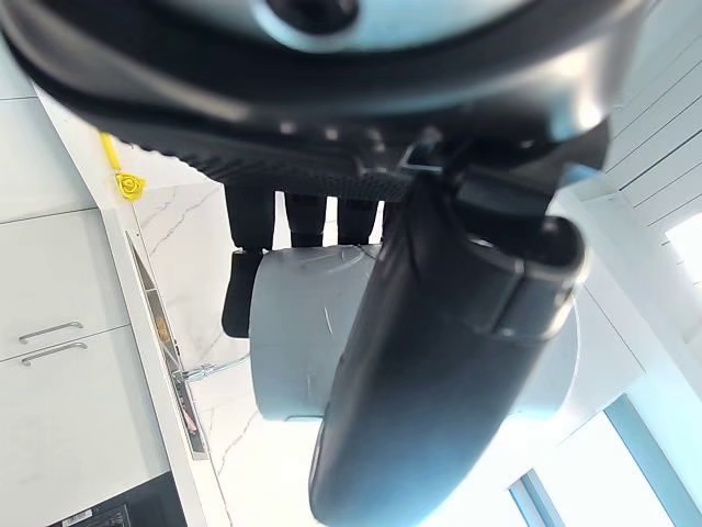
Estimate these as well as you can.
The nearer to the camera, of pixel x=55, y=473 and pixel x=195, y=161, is pixel x=195, y=161.
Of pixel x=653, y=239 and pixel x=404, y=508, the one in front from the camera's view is pixel x=404, y=508.
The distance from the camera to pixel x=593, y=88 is 4.6 cm.
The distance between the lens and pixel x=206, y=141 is 5.1 cm.
